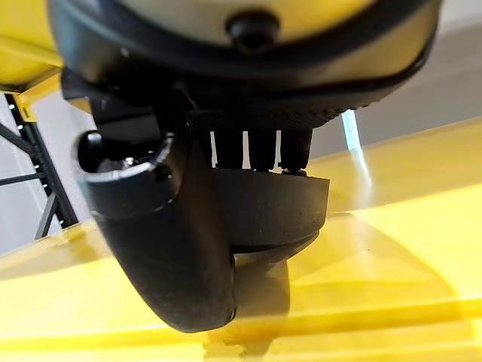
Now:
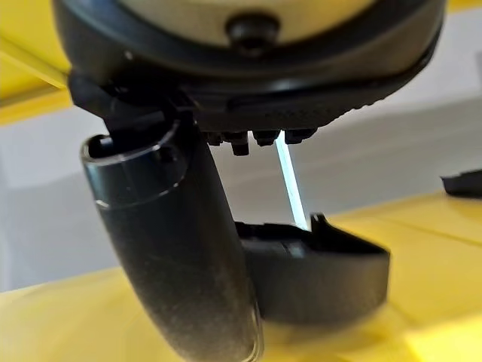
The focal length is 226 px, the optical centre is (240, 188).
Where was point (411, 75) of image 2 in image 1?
on the gripper
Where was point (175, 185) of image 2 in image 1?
on the gripper
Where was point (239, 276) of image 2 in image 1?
on the gripper
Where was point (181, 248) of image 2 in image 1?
on the gripper
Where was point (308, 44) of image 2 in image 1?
on the gripper
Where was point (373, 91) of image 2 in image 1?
on the gripper
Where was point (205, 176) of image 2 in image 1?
on the gripper
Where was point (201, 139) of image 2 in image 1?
on the gripper
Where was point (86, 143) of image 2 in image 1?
on the gripper
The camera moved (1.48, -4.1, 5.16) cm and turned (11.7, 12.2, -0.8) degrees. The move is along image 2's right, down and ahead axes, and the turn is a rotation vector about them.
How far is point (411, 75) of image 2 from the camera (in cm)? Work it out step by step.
In image 1: it moves with the camera, so can't triangulate
Depth by eye ~ 5.9 cm
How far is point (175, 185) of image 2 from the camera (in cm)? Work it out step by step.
In image 1: it moves with the camera, so can't triangulate
Depth by eye ~ 5.6 cm
